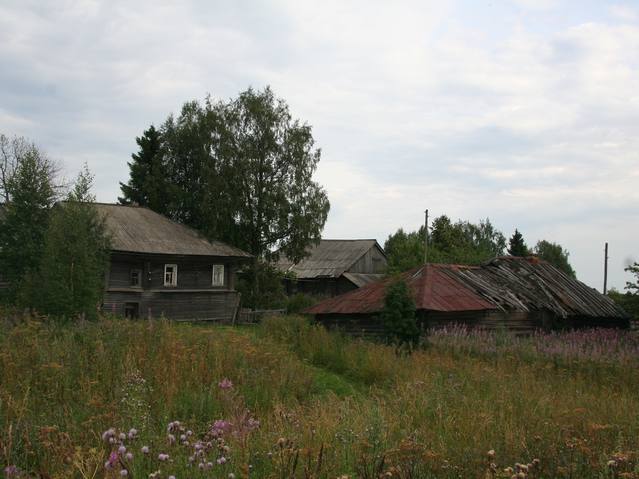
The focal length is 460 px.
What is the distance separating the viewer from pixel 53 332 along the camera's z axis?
799cm

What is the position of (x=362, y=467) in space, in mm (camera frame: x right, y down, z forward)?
(345, 1823, 3693)

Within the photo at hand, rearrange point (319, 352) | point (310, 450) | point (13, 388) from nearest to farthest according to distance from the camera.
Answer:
1. point (310, 450)
2. point (13, 388)
3. point (319, 352)

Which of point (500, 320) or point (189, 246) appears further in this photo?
point (189, 246)

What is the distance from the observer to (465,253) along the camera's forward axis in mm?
41328

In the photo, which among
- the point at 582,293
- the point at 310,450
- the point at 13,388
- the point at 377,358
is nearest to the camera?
the point at 310,450

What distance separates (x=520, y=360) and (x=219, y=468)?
8804 mm

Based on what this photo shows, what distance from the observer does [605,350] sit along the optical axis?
1166cm

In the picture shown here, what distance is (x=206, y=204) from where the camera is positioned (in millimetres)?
27468

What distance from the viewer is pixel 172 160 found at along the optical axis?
34.5m

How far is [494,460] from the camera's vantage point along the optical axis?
3.96 meters

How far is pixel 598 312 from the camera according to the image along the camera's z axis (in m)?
19.0

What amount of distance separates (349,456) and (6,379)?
14.7 ft

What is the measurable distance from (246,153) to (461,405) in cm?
2412

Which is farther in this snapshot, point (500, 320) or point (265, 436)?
point (500, 320)

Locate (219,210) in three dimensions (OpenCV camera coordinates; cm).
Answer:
(-587, -172, 2738)

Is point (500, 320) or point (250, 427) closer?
point (250, 427)

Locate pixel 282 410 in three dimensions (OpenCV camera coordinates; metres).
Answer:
(-0.42, 1.97, 5.38)

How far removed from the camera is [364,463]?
3227 millimetres

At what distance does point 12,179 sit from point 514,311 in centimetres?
1881

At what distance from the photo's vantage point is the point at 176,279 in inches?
974

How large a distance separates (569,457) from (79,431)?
4.57m

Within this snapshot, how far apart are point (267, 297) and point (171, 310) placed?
7.31 m
